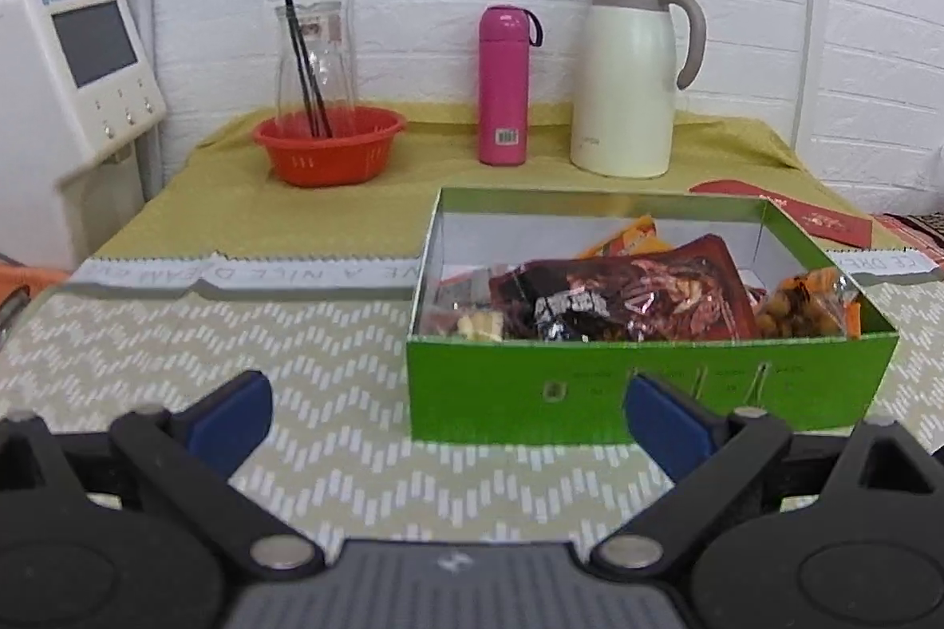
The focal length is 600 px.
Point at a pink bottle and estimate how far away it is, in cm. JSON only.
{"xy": [505, 25], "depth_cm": 69.1}
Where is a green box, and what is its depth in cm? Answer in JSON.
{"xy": [474, 393], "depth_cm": 29.1}
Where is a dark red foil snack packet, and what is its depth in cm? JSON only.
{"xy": [687, 292], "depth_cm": 32.8}
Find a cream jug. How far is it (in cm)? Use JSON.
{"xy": [625, 83], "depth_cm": 68.0}
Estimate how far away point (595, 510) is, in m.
0.263
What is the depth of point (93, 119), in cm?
58.4
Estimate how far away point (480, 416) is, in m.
0.298
